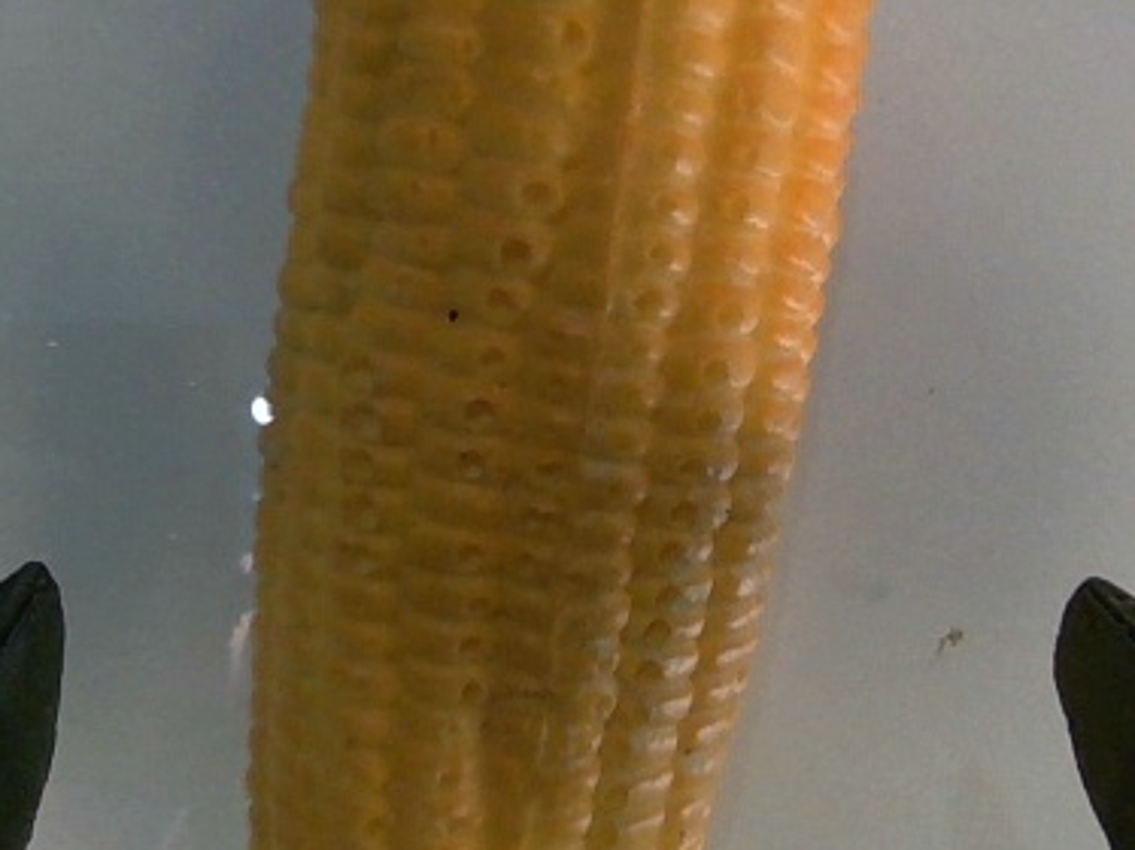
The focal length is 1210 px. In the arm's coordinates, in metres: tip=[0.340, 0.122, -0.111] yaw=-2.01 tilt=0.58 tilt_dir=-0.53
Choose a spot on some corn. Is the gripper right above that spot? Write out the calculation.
Corn: at (565, 302)
Spot straight below the gripper: (553, 616)
Offset right in the image ~ -0.001 m
Offset up in the image ~ 0.025 m
Image right, in the arm's axes = (cos(yaw), sin(yaw)) = (cos(-2.01), sin(-2.01)) = (-0.425, -0.905)
Image up, in the arm's axes = (-sin(yaw), cos(yaw)) = (0.905, -0.425)
Move = offset right * image right + offset up * image up = -0.001 * (-0.425, -0.905) + 0.025 * (0.905, -0.425) = (0.023, -0.010) m
New position = tip + move = (0.340, 0.122) + (0.023, -0.010) = (0.363, 0.112) m
Length of the move = sqrt(0.023**2 + (-0.010)**2) = 0.025 m
Lined up (within 0.02 m)? 0.025 >= 0.02, so no
